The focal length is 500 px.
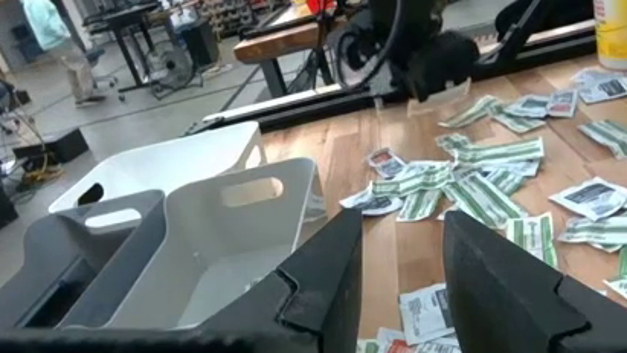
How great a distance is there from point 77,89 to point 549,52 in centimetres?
518.4

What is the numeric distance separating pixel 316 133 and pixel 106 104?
506.7 cm

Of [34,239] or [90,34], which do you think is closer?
[34,239]

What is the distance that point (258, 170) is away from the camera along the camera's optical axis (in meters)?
0.436

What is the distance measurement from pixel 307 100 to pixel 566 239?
1.828 feet

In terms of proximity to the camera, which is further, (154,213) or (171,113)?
(171,113)

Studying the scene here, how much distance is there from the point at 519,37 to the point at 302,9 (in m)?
1.336

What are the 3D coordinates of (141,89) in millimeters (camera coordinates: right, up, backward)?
(-1783, 914, -5337)

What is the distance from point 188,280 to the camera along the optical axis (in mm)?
438

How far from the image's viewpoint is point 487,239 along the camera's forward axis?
0.088 meters

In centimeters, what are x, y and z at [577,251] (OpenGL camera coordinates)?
(19.1, -5.4, -34.1)

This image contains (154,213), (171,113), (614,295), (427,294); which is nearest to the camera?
(614,295)

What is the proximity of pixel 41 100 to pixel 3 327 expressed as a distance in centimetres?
556.0

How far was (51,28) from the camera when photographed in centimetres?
474.5

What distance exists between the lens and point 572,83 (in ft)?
2.025

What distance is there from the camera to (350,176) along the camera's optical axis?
578mm

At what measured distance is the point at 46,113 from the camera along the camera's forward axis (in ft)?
17.856

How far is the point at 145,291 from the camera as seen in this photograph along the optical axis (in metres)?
0.390

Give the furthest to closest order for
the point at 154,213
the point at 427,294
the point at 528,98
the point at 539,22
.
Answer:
1. the point at 539,22
2. the point at 528,98
3. the point at 154,213
4. the point at 427,294

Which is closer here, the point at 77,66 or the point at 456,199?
the point at 456,199

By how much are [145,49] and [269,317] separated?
569.4cm

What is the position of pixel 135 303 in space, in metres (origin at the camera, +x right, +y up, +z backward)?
(-0.128, -0.092, -0.378)

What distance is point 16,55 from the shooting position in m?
5.118
